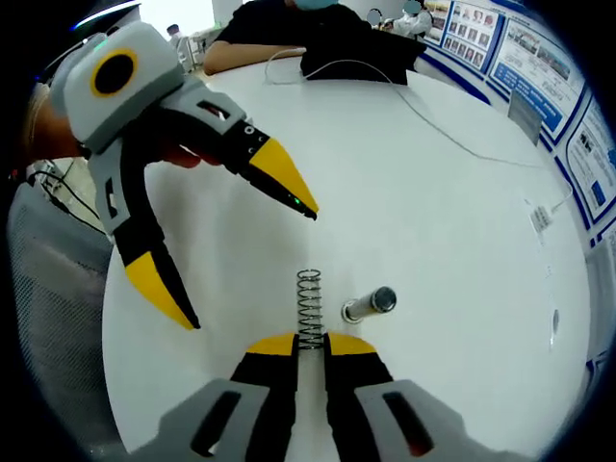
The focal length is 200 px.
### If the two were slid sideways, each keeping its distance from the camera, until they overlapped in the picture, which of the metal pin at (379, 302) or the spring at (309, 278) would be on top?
The metal pin

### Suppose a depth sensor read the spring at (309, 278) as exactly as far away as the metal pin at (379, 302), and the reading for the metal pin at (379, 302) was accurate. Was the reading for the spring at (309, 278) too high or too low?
Too low

